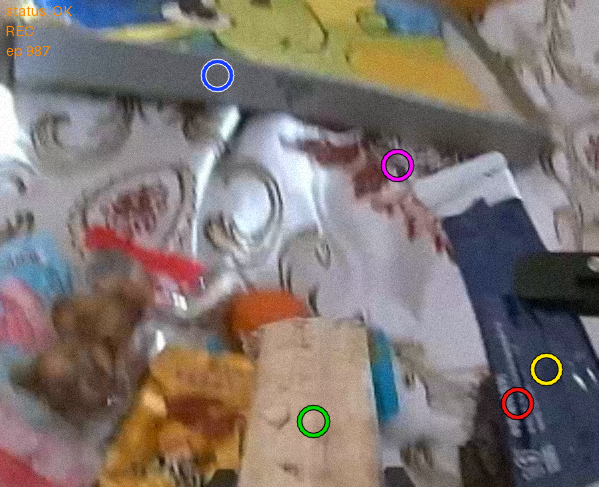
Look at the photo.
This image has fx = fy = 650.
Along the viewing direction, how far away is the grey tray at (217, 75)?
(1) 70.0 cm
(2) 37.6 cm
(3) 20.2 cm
(2) 37.6 cm
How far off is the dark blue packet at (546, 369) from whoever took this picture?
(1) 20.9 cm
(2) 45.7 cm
(1) 20.9 cm
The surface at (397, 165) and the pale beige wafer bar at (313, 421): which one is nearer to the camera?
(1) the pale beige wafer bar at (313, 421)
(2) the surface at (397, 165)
(1) the pale beige wafer bar at (313, 421)
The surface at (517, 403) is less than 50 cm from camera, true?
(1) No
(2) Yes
(2) Yes
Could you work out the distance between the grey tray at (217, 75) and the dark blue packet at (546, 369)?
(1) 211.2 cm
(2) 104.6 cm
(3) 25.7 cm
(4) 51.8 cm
(3) 25.7 cm
